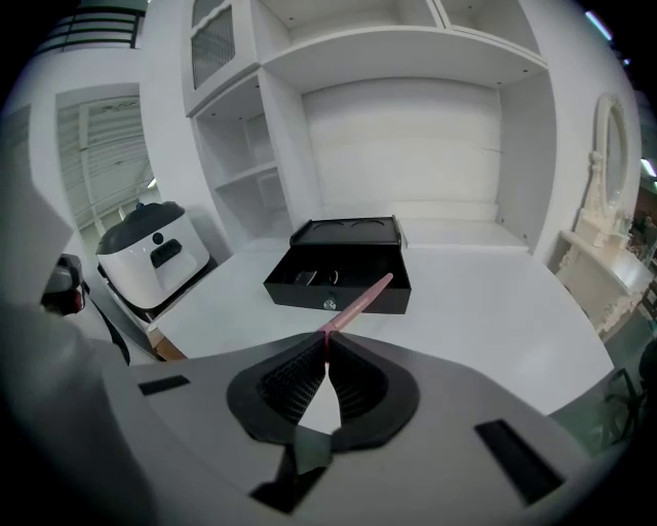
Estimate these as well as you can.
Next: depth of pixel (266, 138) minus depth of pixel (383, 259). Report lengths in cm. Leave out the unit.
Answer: 18.8
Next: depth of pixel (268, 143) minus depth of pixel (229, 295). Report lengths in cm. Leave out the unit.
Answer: 17.3
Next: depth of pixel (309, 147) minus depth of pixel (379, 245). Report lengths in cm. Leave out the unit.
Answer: 16.4
